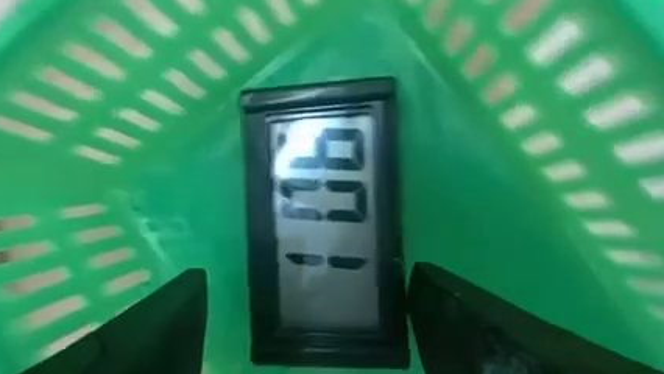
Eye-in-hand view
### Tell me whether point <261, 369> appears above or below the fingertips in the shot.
below

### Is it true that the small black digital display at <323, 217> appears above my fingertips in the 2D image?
yes

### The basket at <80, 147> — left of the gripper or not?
yes

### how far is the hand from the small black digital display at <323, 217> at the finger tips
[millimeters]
19 mm

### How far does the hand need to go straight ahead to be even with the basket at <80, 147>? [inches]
0.5 in

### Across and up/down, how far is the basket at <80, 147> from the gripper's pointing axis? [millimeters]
left by 52 mm / up by 28 mm

